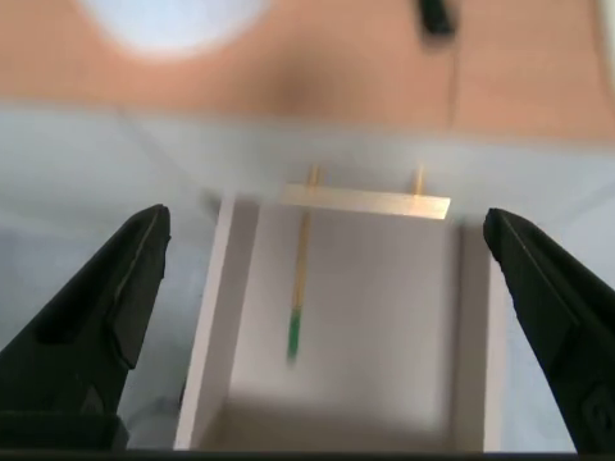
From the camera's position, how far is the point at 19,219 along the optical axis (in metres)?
0.75

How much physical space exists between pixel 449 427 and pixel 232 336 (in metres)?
0.33

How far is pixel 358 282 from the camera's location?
2.144 ft

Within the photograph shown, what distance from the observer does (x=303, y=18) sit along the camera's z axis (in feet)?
1.03

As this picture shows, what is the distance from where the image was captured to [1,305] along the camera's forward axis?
1.11 m

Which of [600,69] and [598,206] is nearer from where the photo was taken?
[600,69]

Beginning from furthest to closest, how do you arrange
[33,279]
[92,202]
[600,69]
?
[33,279] → [92,202] → [600,69]

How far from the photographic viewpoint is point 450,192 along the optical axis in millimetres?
411

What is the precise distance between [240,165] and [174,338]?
2.498 ft

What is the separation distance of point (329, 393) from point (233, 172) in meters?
0.38

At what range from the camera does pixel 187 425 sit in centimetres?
47.7

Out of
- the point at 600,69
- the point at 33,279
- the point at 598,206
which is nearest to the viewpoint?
the point at 600,69

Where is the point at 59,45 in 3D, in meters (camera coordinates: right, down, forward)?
(-0.197, -0.147, 0.326)

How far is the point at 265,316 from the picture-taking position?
0.65 m

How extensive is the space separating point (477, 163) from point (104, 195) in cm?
43.5

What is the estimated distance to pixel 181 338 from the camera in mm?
1027

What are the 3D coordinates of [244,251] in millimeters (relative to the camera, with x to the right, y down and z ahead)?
(-92, 31, 605)

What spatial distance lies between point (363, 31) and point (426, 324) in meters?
0.46

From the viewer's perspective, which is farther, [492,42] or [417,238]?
[417,238]

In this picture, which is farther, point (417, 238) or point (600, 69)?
point (417, 238)

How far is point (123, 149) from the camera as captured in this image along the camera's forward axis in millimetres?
375

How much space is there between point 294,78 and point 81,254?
1029mm

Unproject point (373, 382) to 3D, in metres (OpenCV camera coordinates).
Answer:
(0.097, 0.225, 0.620)
